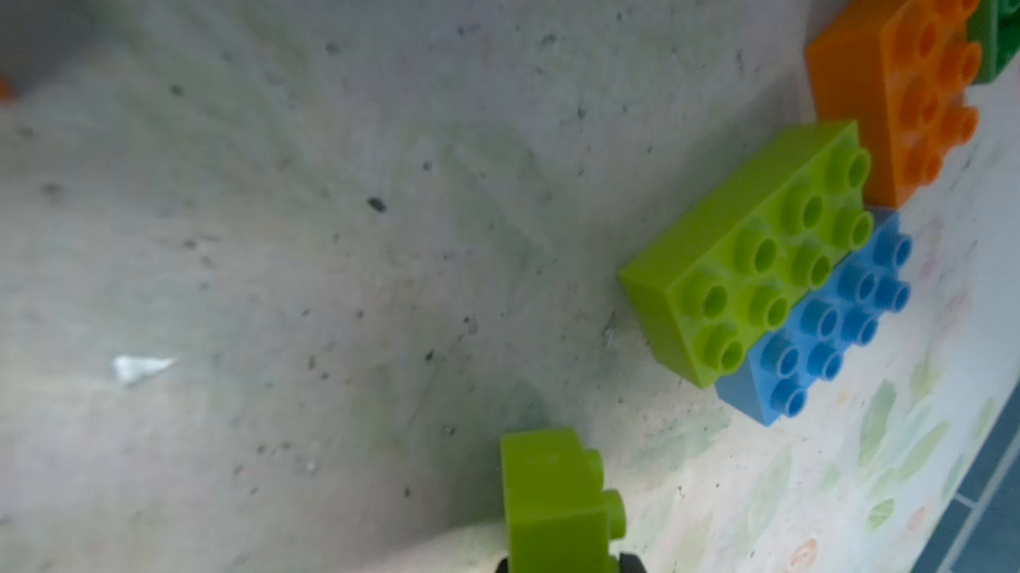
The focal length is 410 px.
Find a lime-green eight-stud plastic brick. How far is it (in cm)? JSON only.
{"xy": [716, 281], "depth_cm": 8.8}
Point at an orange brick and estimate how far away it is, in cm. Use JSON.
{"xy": [893, 60], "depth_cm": 9.5}
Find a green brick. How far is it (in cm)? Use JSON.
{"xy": [1018, 0], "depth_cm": 10.5}
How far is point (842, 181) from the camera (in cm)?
9.6
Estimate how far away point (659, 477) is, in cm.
13.8
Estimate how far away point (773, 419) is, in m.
0.123
